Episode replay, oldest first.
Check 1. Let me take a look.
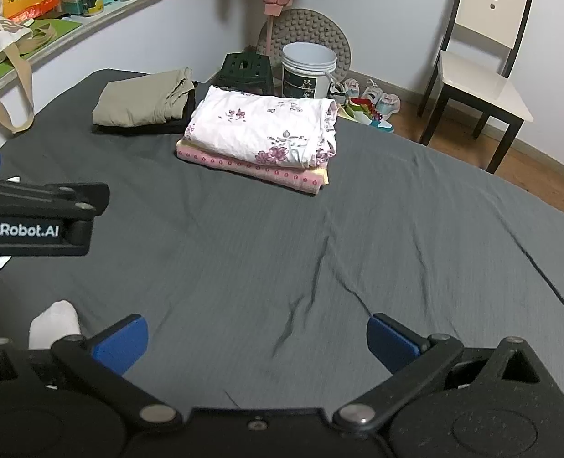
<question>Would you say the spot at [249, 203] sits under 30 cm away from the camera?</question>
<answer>no</answer>
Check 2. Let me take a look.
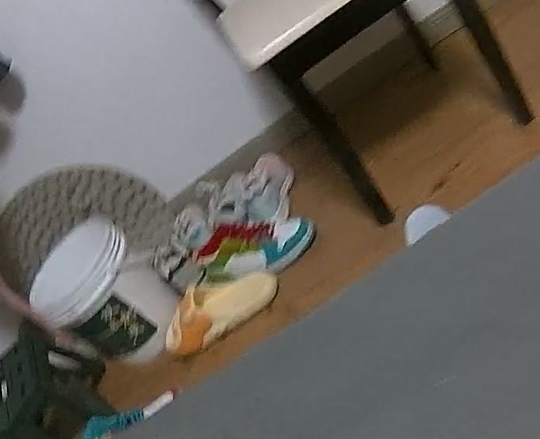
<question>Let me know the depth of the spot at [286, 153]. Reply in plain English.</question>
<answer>Roughly 143.8 cm.</answer>
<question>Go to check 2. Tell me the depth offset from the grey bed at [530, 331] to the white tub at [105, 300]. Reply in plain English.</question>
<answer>88.6 cm more distance.</answer>
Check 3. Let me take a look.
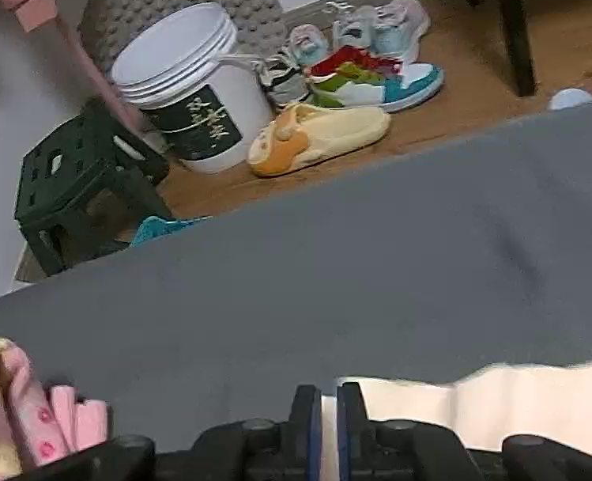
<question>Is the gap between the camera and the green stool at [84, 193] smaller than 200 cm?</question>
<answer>yes</answer>
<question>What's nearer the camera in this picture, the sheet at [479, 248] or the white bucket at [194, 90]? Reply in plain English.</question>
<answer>Closer: the sheet</answer>
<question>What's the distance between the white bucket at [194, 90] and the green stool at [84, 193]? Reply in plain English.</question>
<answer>The distance is about 27.2 cm.</answer>
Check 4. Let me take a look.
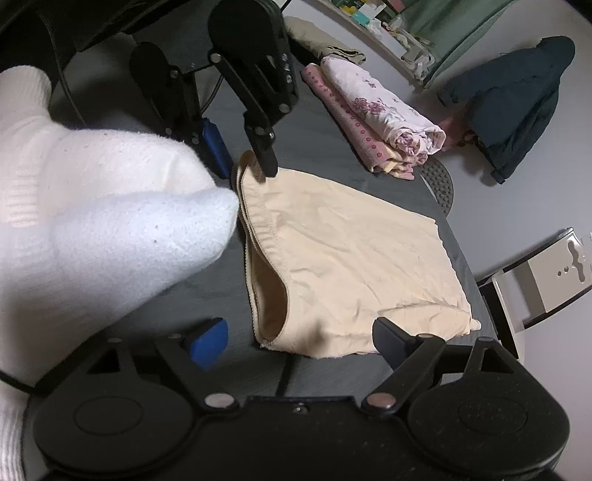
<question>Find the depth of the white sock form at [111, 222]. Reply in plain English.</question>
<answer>I'd say 9.0 cm.</answer>
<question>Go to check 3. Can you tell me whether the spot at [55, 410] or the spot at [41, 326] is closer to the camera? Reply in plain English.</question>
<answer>The spot at [55, 410], I think.</answer>
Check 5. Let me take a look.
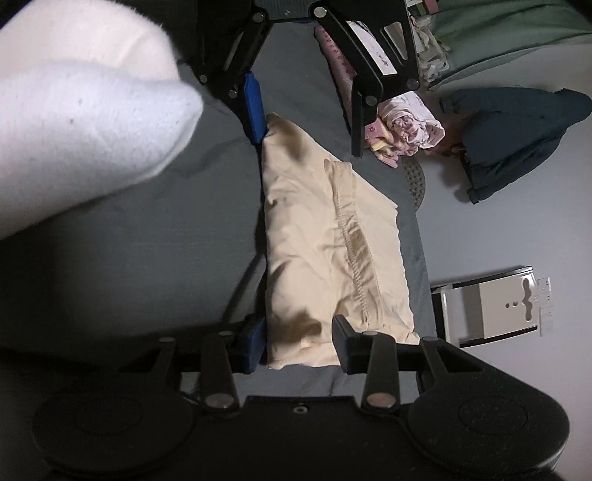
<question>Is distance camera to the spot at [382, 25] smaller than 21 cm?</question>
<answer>yes</answer>
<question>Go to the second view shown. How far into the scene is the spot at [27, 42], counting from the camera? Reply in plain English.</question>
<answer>That's 121.7 cm.</answer>
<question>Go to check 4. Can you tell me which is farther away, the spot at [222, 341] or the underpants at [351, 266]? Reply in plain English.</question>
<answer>The underpants at [351, 266] is deeper.</answer>
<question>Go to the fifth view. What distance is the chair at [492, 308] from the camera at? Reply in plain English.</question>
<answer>Maybe 122.8 cm.</answer>
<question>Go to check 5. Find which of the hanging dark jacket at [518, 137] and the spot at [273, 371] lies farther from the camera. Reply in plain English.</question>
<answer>It would be the hanging dark jacket at [518, 137].</answer>
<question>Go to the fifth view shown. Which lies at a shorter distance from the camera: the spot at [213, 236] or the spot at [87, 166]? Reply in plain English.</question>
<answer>The spot at [87, 166] is nearer.</answer>
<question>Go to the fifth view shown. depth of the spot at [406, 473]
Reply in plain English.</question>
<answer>About 3.4 cm from the camera.</answer>
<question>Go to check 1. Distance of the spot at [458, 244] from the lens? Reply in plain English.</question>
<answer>Approximately 54.3 cm.</answer>
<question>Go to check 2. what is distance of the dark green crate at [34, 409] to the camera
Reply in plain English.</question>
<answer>Estimated at 101.5 cm.</answer>
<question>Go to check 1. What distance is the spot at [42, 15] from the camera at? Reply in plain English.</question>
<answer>Depth: 72.7 cm.</answer>
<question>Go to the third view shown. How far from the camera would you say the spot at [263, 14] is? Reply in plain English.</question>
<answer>The spot at [263, 14] sits about 131.7 cm away.</answer>
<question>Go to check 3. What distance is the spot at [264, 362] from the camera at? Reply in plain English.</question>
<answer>About 21.6 cm.</answer>
